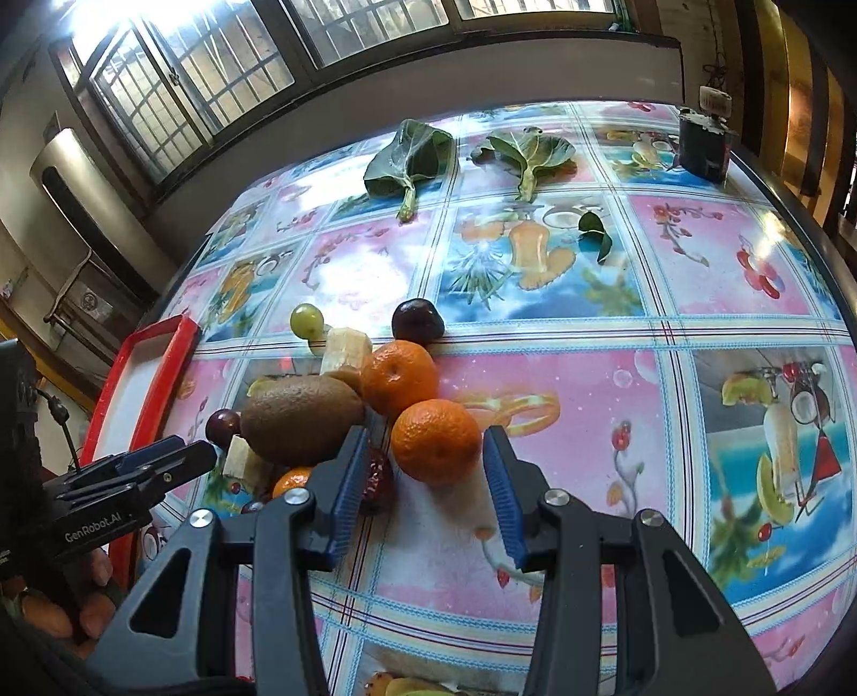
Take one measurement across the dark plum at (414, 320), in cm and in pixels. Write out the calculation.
True size ≈ 2.9 cm
Opposite edges: (393, 313), (444, 330)
Size in the image = √((444 − 393)² + (330 − 313)²) = 54 px
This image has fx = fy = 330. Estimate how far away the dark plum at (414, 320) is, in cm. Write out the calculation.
Distance from the camera = focal length × true size / size in the image = 330 × 2.9 / 54 = 17.7 cm
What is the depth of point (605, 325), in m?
0.153
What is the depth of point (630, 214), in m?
0.192
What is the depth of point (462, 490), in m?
0.134
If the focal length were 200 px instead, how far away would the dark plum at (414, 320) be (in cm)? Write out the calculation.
Distance from the camera = focal length × true size / size in the image = 200 × 2.9 / 54 = 10.7 cm
